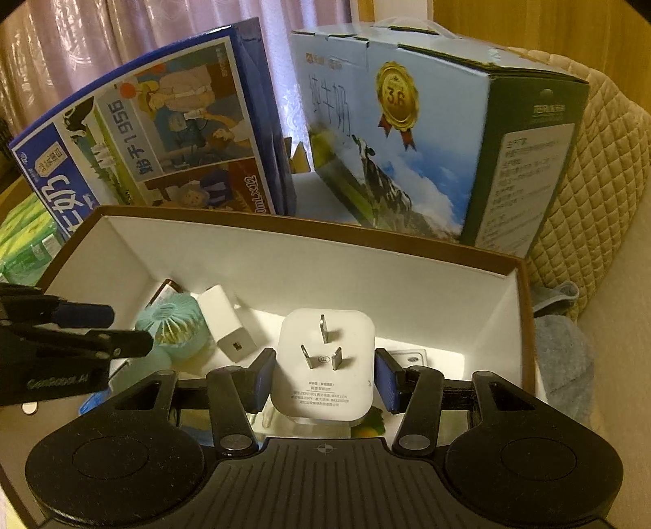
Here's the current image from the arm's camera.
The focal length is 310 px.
Moving the white three-pin plug adapter near (325, 366) toward the light blue mini fan near (173, 325): is that a move to the left or to the right in this view? Format: JSON
Answer: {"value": "left"}
The brown-rimmed white box near (309, 236) won't move. To reach it, does the light blue mini fan near (173, 325) go up or down in the image? Format: JSON
Answer: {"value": "up"}
For a robot that picked up the brown-rimmed white box near (309, 236), which way would it carry it to reach the light blue mini fan near (173, 325), left or right in the frame? Format: JSON
Answer: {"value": "left"}
